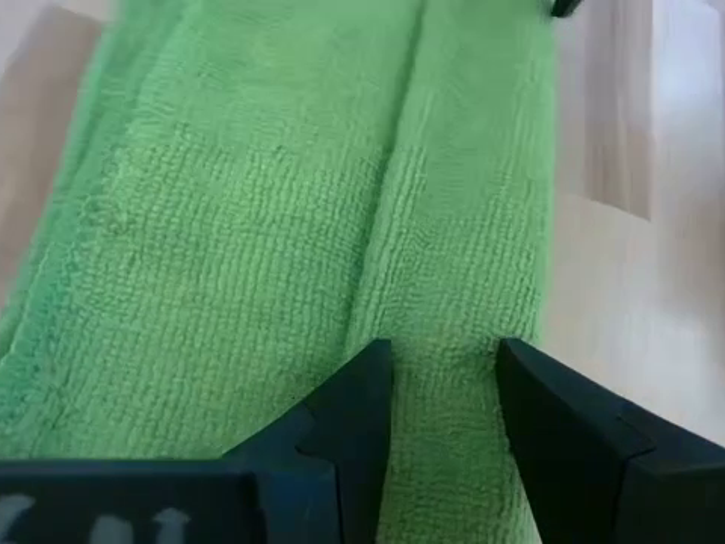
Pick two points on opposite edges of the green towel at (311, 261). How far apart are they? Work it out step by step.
Physical span ≈ 11.5 cm
Edge pixels: (31, 245), (543, 275)
Span in the image = √((543 - 31)² + (275 - 245)²) = 513 px
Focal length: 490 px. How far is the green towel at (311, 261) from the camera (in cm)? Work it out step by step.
Depth = focal length × physical span / span in the image = 490 × 11.5 / 513 = 11.0 cm
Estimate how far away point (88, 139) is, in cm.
11.1
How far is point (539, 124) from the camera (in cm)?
13.6
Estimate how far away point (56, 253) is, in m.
0.102
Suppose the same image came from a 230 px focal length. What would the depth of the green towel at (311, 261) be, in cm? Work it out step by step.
Depth = focal length × physical span / span in the image = 230 × 11.5 / 513 = 5.2 cm
